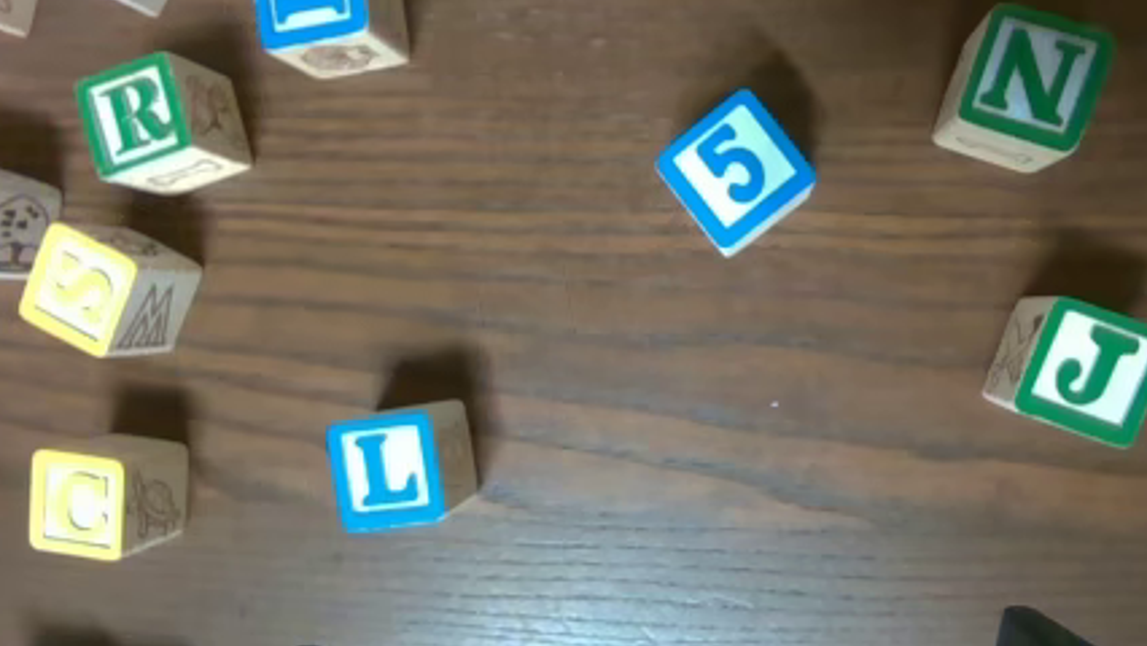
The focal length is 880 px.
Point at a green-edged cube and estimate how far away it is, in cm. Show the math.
Pixel: (160, 114)
Edges: (90, 147), (234, 104)
Size in the image = √((234 − 90)² + (147 − 104)²) = 150 px
Physical size ≈ 4.0 cm
Distance = focal length × physical size / size in the image = 880 × 4.0 / 150 = 23.5 cm
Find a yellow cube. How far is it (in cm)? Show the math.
Pixel: (114, 283)
Edges: (85, 352), (134, 232)
Size in the image = √((134 − 85)² + (352 − 232)²) = 130 px
Physical size ≈ 3.8 cm
Distance = focal length × physical size / size in the image = 880 × 3.8 / 130 = 25.7 cm
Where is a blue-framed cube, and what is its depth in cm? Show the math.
Pixel: (736, 170)
Edges: (699, 124), (775, 221)
Size in the image = √((775 − 699)² + (221 − 124)²) = 123 px
Physical size ≈ 3.1 cm
Distance = focal length × physical size / size in the image = 880 × 3.1 / 123 = 22.2 cm
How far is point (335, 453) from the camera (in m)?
0.239
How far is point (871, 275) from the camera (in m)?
0.245
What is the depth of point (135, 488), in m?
0.254
